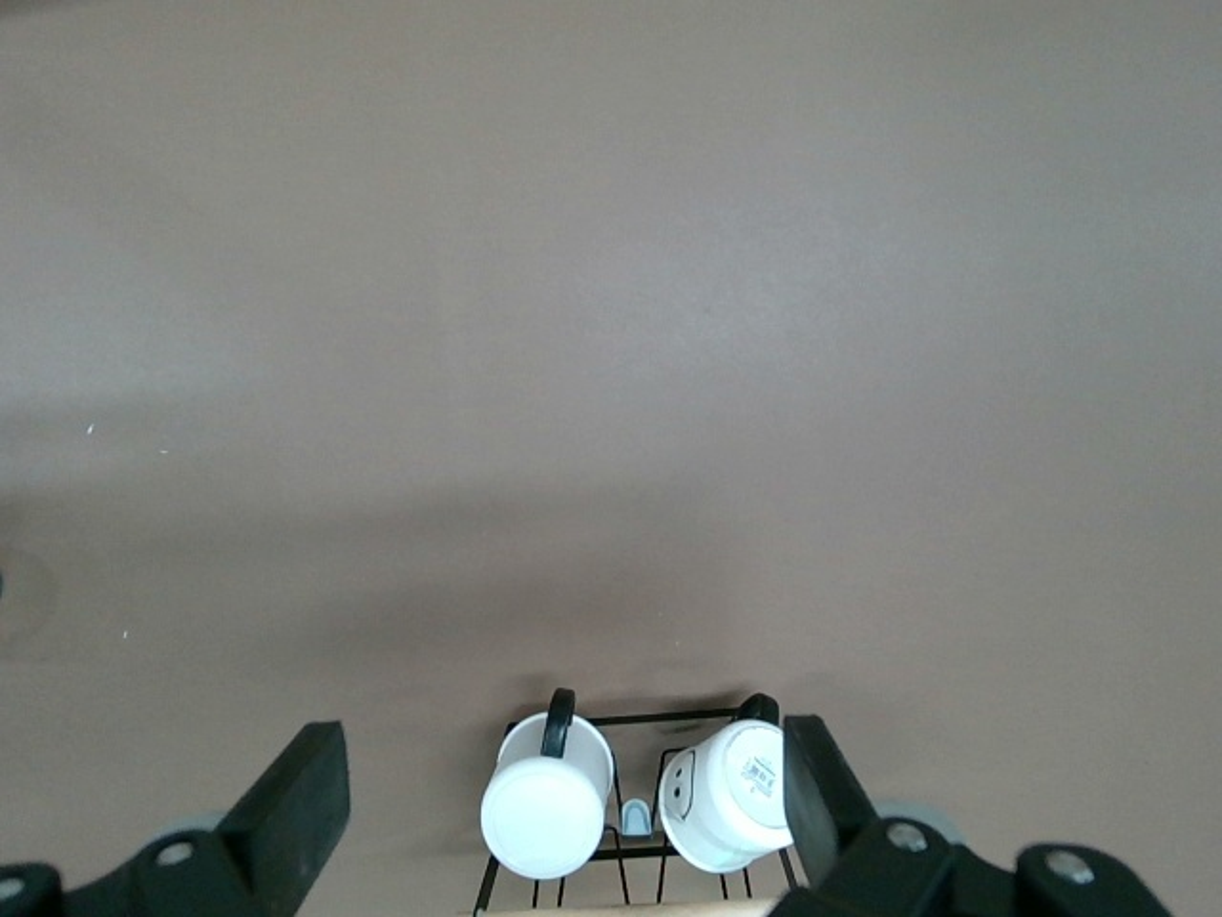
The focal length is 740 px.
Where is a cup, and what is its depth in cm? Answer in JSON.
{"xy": [548, 788], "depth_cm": 50.7}
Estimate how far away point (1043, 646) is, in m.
0.65
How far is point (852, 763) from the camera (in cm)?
66.2
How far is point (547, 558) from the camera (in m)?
0.65
